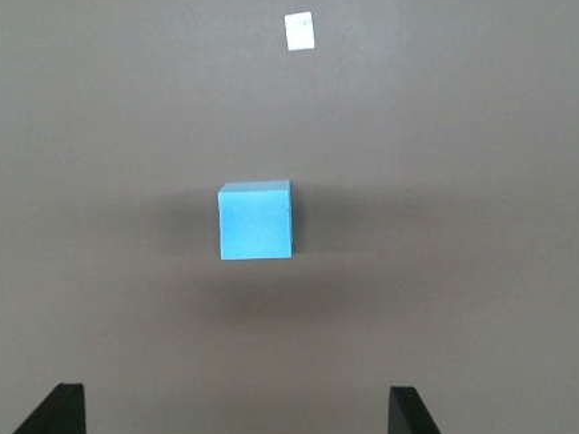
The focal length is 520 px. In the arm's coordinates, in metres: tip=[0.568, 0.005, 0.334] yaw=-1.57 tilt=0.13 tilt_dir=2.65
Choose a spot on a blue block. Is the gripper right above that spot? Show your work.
Blue block: pixel (254, 208)
Going straight down, the gripper lands at: (279, 210)
Error right in the picture ≈ -0.020 m
Error up in the picture ≈ 0.001 m
Picture right, in the arm's axes = (cos(yaw), sin(yaw)) = (cos(-1.57), sin(-1.57)) = (0.001, -1.000)
Picture up, in the arm's axes = (-sin(yaw), cos(yaw)) = (1.000, 0.001)
Move = error right × picture right + error up × picture up = -0.020 × (0.001, -1.000) + 0.001 × (1.000, 0.001) = (0.001, 0.020) m
New position = tip + move = (0.568, 0.005) + (0.001, 0.020) = (0.569, 0.025) m
Length of the move = √(0.001² + 0.020²) = 0.02002 m
Lined up (within 0.02 m)? 0.02002 ≥ 0.02, so no
